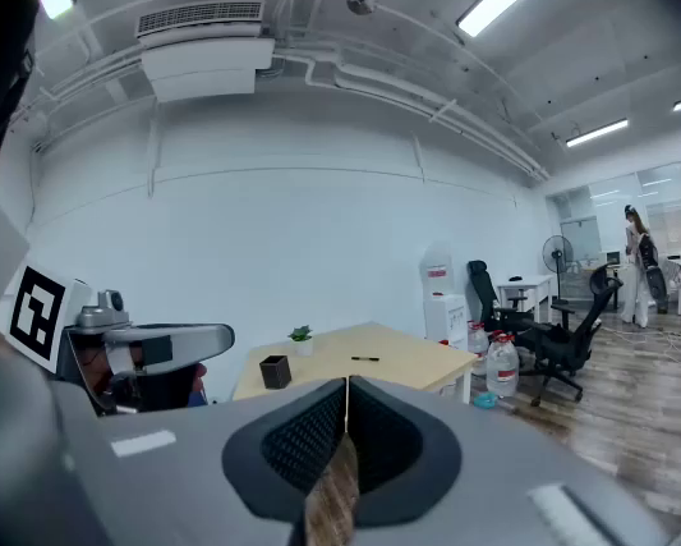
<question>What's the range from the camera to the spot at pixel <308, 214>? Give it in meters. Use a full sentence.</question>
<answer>The spot at pixel <308, 214> lies at roughly 1.564 m from the camera.</answer>
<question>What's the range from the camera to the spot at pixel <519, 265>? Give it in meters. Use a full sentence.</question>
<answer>The spot at pixel <519, 265> lies at roughly 2.597 m from the camera.</answer>
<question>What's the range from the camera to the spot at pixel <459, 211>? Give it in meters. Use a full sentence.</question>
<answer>The spot at pixel <459, 211> lies at roughly 2.155 m from the camera.</answer>
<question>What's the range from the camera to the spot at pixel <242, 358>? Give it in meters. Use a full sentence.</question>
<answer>The spot at pixel <242, 358> lies at roughly 1.296 m from the camera.</answer>
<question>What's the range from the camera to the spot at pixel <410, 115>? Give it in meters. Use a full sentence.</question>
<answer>The spot at pixel <410, 115> lies at roughly 2.101 m from the camera.</answer>
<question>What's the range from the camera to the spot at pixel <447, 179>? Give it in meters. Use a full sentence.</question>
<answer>The spot at pixel <447, 179> lies at roughly 2.152 m from the camera.</answer>
